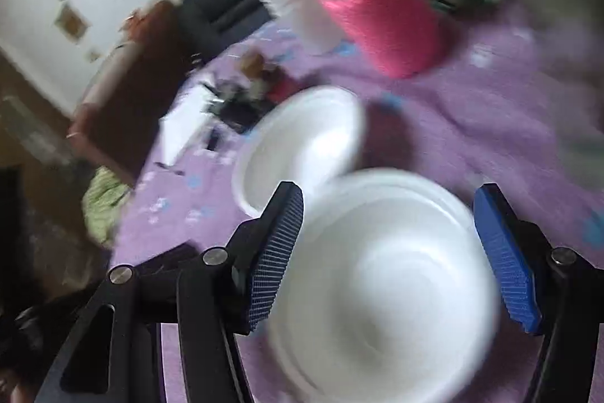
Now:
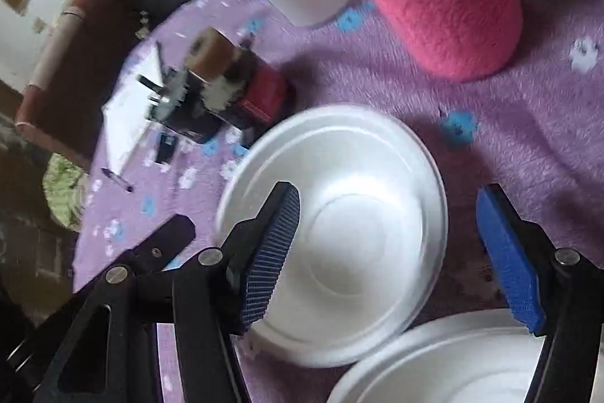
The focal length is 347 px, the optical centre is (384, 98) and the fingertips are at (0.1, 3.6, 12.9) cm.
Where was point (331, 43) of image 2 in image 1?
[333, 63]
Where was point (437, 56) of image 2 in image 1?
[381, 60]
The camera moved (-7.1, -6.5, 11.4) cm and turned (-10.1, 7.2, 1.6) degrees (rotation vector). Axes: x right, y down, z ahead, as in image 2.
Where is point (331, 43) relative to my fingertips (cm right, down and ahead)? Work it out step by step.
In image 1: (333, 63)
Lens distortion: small
Without the rotation = (333, 63) rotated by (10.1, -7.2, -1.6) degrees = (283, 0)
Disparity in x = 283 - 331 = -48 px
Pixels from centre = 283 - 384 = -101 px
Depth = (focal length * move right - pixels from centre * move ahead) / disparity = (347 * (-7.1) - (-101) * 11.4) / (-48) = (-2463.7 - (-1151.4)) / (-48) = -1312.3 / (-48) = 27.3 cm
Right of the camera = (x - centre x) * depth / focal length = (331 - 384) * 27.3 / 347 = -4.2 cm
Down from the camera = (y - centre y) * depth / focal length = (43 - 98) * 27.3 / 347 = -4.3 cm
Offset = (right, down, depth) - fingertips = (-4.2, -4.3, 27.3) - (0.1, 3.6, 12.9) = (-4.3, -7.9, 14.4) cm
If I closed now, would that point be between the fingertips? no
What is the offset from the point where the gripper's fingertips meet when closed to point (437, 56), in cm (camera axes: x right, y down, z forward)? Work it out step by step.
In image 1: (381, 60)
Lens distortion: small
Without the rotation = (381, 60) rotated by (10.1, -7.2, -1.6) degrees = (334, -4)
Disparity in x = 334 - 437 = -103 px
Pixels from centre = 334 - 384 = -50 px
Depth = (focal length * move right - pixels from centre * move ahead) / disparity = (347 * (-7.1) - (-50) * 11.4) / (-103) = (-2463.7 - (-570)) / (-103) = -1893.7 / (-103) = 18.4 cm
Right of the camera = (x - centre x) * depth / focal length = (437 - 384) * 18.4 / 347 = 2.8 cm
Down from the camera = (y - centre y) * depth / focal length = (56 - 98) * 18.4 / 347 = -2.2 cm
Offset = (right, down, depth) - fingertips = (2.8, -2.2, 18.4) - (0.1, 3.6, 12.9) = (2.7, -5.8, 5.5) cm
If I closed now, would that point be between the fingertips? no
